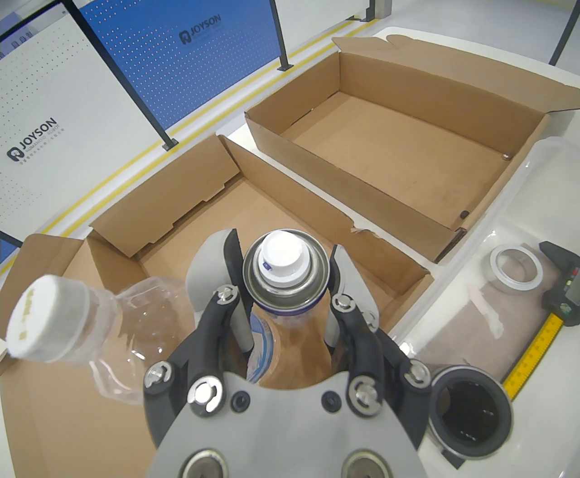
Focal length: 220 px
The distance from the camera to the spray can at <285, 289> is 10.5 cm.
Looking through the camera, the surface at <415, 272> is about 17.8 cm away.
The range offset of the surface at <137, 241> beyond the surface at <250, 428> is 23.8 cm.
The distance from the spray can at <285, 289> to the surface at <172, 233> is 27.4 cm.
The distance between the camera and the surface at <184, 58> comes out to 165.9 cm.
